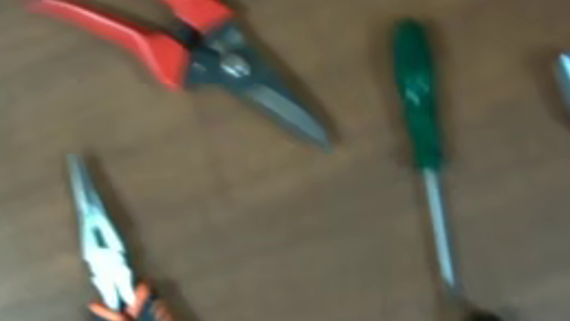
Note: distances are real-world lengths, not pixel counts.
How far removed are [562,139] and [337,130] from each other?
10.5cm

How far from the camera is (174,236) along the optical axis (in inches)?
14.15

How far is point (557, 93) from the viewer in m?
0.364

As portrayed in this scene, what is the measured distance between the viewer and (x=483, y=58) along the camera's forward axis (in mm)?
367

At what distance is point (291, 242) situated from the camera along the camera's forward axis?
35.8cm

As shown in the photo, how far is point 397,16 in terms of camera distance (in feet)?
1.214

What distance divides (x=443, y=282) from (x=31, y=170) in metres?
0.214

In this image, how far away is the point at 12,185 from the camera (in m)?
0.364

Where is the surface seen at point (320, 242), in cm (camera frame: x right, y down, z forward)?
(1.6, 4.0, 35.8)

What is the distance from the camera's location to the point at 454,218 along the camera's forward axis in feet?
1.176

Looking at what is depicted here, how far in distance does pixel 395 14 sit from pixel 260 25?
0.222 ft

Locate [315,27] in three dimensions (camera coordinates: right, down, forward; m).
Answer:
(0.015, -0.069, 0.370)

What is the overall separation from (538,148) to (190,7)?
0.182m

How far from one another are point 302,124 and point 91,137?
0.110 meters

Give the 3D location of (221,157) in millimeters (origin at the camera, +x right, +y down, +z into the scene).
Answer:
(-33, -2, 363)

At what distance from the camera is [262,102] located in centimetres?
35.6

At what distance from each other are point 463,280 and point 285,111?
116 millimetres

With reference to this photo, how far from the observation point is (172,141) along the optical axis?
365 mm
